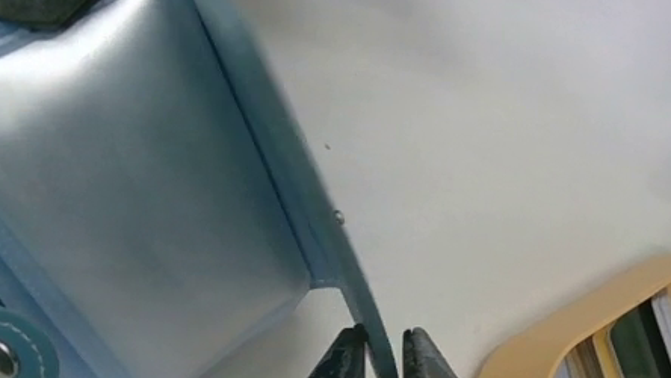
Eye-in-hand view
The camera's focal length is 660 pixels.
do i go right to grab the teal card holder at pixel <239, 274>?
No
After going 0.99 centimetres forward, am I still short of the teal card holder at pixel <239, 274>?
Yes
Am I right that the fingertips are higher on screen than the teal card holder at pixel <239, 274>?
No
